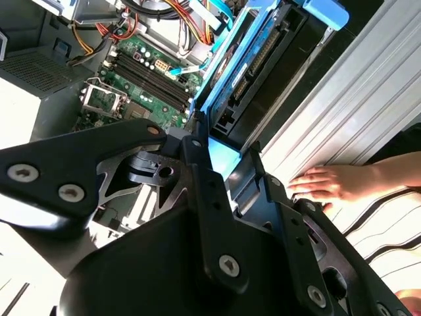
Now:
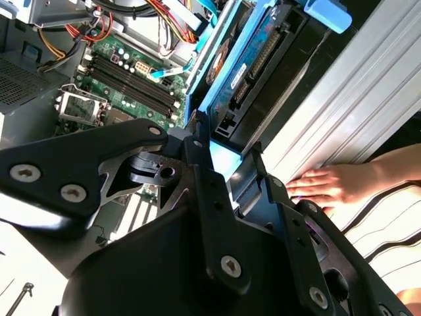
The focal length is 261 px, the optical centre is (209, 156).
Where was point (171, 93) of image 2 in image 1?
[186, 90]
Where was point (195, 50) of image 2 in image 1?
[211, 50]
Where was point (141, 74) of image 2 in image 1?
[159, 71]
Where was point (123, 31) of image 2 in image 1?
[146, 32]
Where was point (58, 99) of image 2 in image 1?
[83, 91]
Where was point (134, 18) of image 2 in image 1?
[158, 20]
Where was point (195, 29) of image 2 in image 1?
[215, 29]
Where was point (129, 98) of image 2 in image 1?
[147, 93]
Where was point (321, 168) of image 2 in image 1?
[322, 167]
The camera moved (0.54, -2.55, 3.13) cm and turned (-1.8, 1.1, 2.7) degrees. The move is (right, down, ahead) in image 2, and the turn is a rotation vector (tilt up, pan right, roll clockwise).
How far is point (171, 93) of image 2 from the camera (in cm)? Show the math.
Same point in image 1: (186, 90)
Lens distortion: small
Corrected for the turn = (186, 90) rotated by (1.8, -1.1, -2.7) degrees = (177, 82)
Disparity in y = 82 − 93 = -11 px
Pixels from centre = 82 − 156 = -74 px
Depth = (focal length × move down − pixels from centre × move ahead) / disparity = (261 × (-2.55) − (-74) × 3.13) / (-11) = (-665.55 − (-231.62)) / (-11) = -433.93 / (-11) = 39.4 cm
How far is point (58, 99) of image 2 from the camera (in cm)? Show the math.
Same point in image 1: (83, 91)
Lens distortion: small
Corrected for the turn = (83, 91) rotated by (1.8, -1.1, -2.7) degrees = (73, 88)
Disparity in x = 73 − 58 = 15 px
Pixels from centre = 73 − 209 = -136 px
Depth = (focal length × move right − pixels from centre × move ahead) / disparity = (261 × 0.54 − (-136) × 3.13) / 15 = (140.94 − (-425.68)) / 15 = 566.62 / 15 = 37.8 cm
